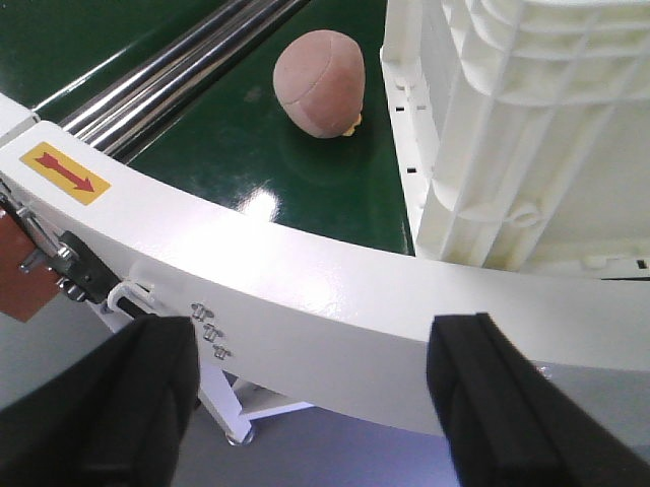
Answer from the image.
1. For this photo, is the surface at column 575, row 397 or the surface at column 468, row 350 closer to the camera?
surface at column 468, row 350
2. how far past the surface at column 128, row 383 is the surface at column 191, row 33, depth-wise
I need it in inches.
19.0
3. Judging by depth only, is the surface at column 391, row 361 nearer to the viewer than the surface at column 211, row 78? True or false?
true
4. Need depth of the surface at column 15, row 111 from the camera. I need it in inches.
18.0
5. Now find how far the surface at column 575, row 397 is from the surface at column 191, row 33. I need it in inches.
20.0
